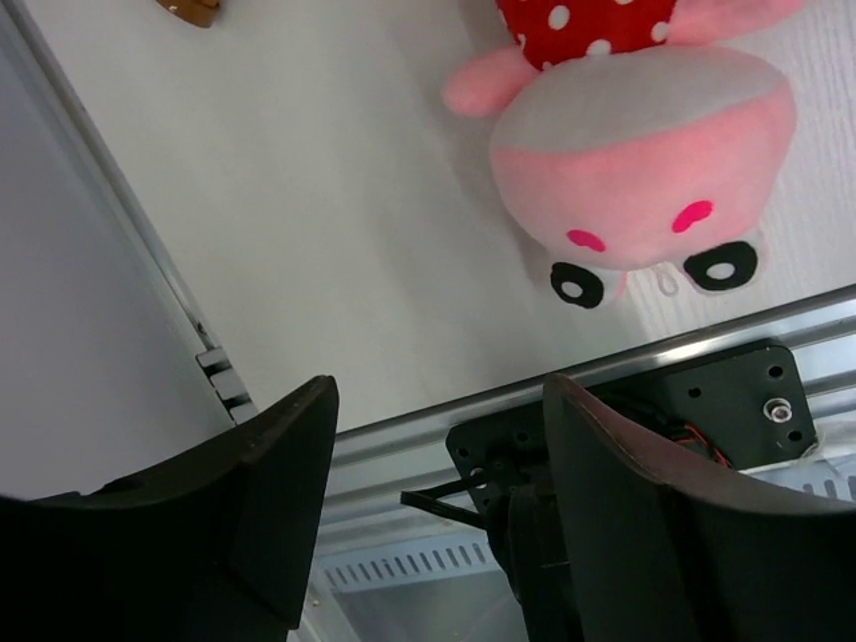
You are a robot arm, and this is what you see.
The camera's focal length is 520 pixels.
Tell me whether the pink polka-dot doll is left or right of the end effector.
Right.
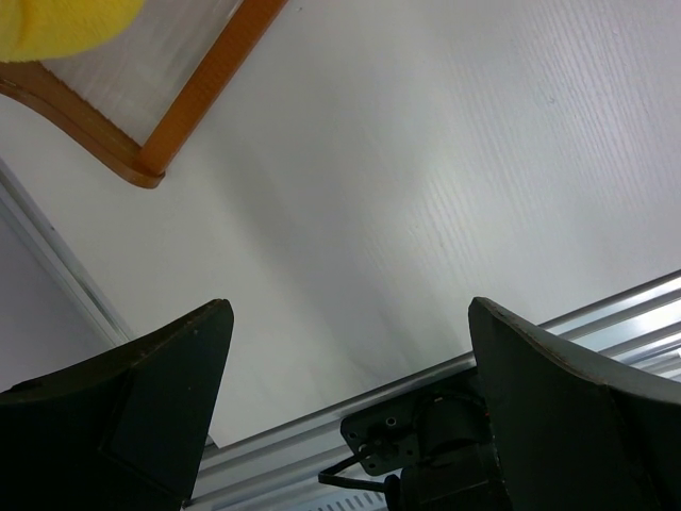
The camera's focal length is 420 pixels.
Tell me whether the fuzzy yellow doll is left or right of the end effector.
Left.
